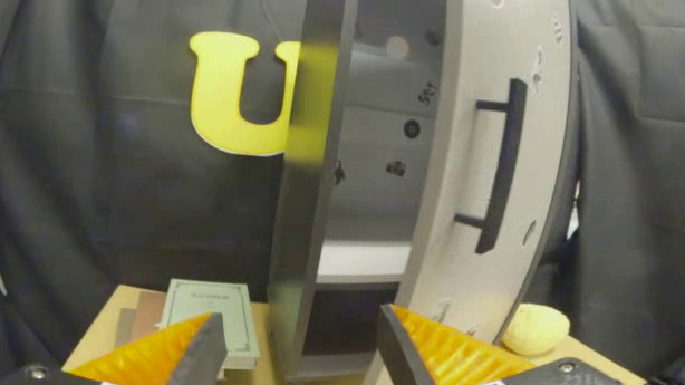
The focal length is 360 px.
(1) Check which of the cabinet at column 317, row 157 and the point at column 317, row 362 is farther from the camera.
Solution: Of the cabinet at column 317, row 157 and the point at column 317, row 362, the one sitting further away is the point at column 317, row 362.
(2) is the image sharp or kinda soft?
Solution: It's a bit soft, with fine details like the book's cover text not readable.
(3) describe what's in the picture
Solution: Two orange-padded gripper fingers point toward an open cabinet with a light door and black handle, with books and a pale yellow lump on the wooden surface and a yellow U shape against dark fabric behind.
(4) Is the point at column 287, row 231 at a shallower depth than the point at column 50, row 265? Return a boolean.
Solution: true
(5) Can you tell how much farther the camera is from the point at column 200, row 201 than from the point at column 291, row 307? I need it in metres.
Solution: The distance from the camera to the point at column 200, row 201 minus the distance to the point at column 291, row 307 comes out to 0.309 m.
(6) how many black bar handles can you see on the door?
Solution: There is one black bar handle on the door.
